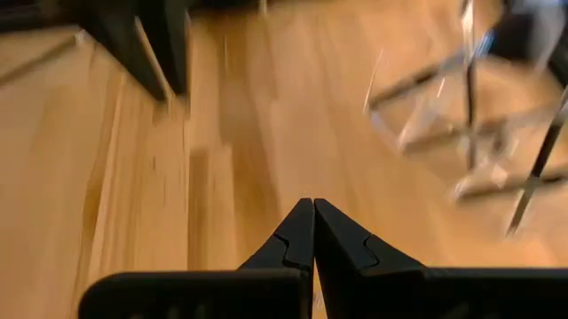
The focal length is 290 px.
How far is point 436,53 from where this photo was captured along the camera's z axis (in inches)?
13.52

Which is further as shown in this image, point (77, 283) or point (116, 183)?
point (116, 183)

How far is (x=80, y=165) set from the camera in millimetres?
297

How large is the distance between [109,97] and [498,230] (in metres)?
0.427

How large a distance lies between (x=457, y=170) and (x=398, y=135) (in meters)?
0.064

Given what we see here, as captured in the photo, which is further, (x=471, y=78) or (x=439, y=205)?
(x=439, y=205)

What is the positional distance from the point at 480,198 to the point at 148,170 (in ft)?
1.046

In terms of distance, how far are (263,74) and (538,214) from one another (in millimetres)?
307

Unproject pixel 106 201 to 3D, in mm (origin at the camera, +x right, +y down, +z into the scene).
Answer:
(-178, 42, 278)

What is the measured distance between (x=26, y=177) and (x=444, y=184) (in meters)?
0.417

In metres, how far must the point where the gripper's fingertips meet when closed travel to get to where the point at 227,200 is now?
0.180

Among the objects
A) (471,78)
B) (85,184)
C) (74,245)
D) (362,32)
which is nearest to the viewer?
(471,78)

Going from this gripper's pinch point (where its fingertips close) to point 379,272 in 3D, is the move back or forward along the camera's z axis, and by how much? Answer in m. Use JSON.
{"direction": "back", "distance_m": 0.052}

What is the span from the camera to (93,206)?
276mm

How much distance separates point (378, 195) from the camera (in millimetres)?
270

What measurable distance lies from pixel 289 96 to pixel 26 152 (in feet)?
0.955

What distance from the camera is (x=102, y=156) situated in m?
0.301

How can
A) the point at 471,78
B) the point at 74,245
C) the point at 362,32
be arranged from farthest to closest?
the point at 362,32 → the point at 74,245 → the point at 471,78

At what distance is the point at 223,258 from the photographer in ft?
0.820

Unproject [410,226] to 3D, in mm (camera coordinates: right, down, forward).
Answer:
(108, 60, 255)

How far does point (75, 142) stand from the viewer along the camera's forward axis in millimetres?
310

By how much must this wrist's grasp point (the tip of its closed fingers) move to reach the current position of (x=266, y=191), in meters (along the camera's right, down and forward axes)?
(-0.032, 0.013, 0.167)

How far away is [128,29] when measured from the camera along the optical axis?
6.11 inches

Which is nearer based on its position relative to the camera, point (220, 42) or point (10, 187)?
point (10, 187)

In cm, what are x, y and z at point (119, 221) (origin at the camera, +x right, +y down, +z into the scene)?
(-15.9, 5.9, 26.8)

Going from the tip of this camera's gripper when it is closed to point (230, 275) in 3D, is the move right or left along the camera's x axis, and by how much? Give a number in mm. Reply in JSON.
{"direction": "left", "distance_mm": 18}

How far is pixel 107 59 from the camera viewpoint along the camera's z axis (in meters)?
0.364
